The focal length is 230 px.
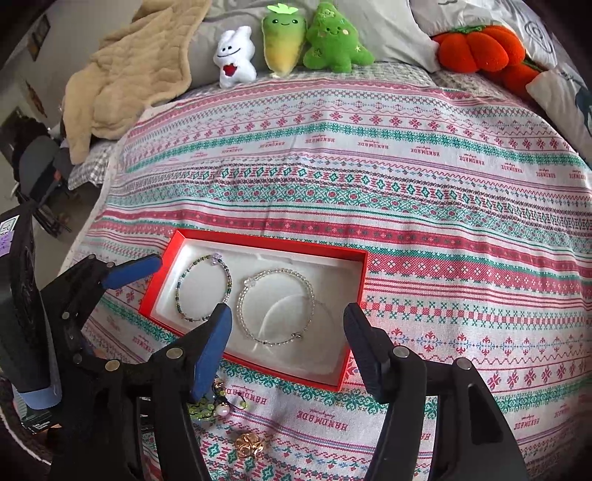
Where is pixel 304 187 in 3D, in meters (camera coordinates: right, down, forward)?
(0.016, -0.068, 0.241)

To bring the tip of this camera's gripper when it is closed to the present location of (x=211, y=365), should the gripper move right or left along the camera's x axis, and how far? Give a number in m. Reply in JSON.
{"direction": "left", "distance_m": 0.032}

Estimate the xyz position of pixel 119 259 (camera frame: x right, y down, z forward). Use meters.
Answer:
(-0.247, 0.015, 0.264)

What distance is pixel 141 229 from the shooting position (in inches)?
11.31

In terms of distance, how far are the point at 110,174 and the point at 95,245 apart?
0.409 metres

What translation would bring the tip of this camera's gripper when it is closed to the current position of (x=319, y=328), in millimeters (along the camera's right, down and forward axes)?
(20, 18, 21)

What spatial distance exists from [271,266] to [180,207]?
0.601ft

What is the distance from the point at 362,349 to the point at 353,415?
3.87 inches

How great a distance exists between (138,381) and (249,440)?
0.145m

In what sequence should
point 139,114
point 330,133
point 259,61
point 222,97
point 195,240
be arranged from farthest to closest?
point 139,114 > point 259,61 > point 222,97 > point 330,133 > point 195,240

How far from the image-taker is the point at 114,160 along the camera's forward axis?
0.555 meters

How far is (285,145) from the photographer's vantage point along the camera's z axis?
0.298 meters

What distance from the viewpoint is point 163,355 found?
7.1cm

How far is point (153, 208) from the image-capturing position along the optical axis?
1.027ft

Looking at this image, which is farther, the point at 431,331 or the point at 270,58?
the point at 270,58

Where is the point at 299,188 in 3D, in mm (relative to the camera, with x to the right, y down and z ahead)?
(11, -66, 242)

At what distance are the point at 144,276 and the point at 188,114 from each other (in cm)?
40.4

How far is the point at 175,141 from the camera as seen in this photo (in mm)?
395

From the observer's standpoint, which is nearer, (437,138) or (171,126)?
(437,138)

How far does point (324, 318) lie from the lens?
0.152m

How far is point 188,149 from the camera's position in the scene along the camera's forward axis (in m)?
0.377

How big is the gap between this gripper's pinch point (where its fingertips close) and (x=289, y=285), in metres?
0.046

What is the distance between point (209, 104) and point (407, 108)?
37.5 cm

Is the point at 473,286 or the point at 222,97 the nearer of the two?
the point at 473,286

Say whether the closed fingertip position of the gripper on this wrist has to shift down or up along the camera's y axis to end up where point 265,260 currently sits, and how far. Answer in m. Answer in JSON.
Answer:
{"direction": "up", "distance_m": 0.028}

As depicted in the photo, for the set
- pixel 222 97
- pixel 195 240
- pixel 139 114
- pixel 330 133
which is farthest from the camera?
pixel 139 114

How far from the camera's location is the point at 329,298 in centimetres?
15.8
